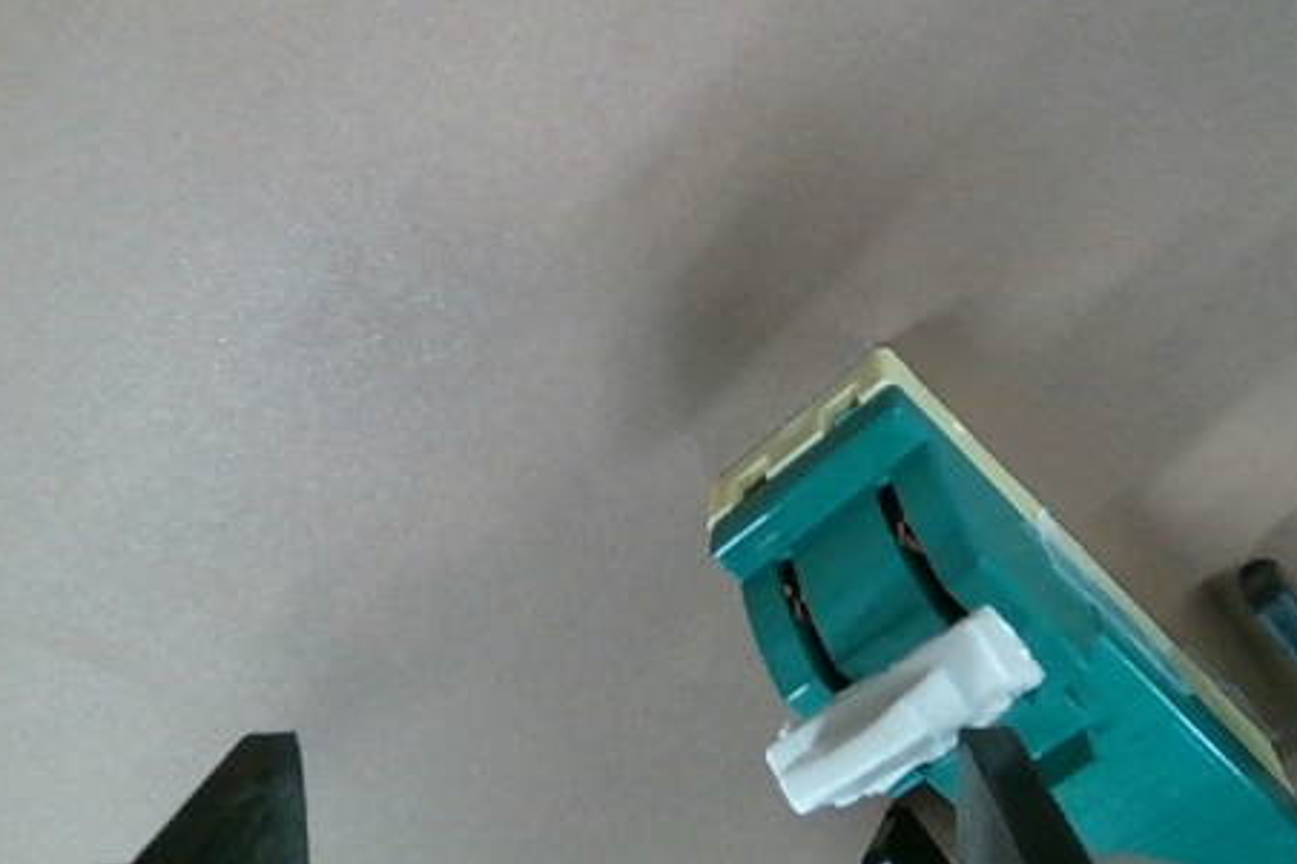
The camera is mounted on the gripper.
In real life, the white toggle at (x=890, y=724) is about 4.3 centimetres long.
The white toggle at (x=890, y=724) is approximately 1.4 centimetres in width.
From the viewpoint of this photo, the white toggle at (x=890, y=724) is 16.1 centimetres away.
